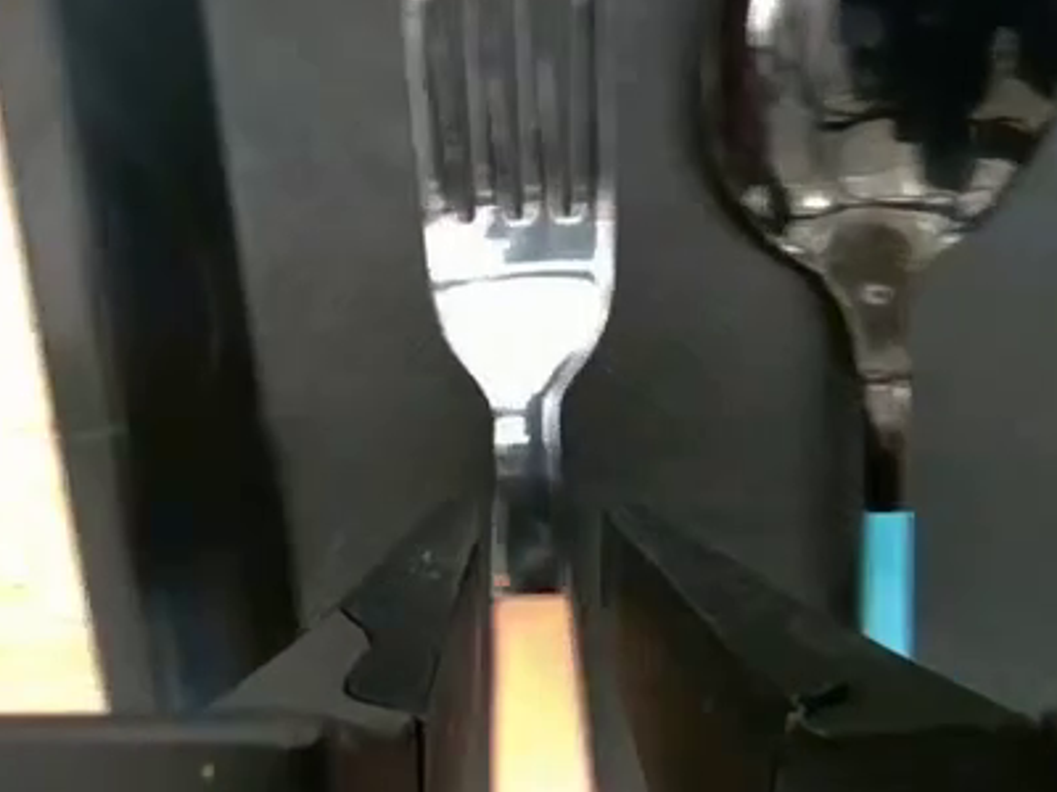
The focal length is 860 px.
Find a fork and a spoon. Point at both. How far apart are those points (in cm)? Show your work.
Fork: pixel (511, 254), depth ≈ 11.3 cm
Spoon: pixel (894, 149), depth ≈ 10.3 cm
Offset across the image ≈ 4.7 cm
Depth offset = 11.3 − 10.3 = 1.0 cm
Total distance = √(offset across the image² + depth offset²) = √(4.7² + 1.0²) = 4.8 cm
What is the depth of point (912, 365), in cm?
11.4
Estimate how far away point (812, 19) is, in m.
0.100
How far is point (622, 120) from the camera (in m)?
0.110
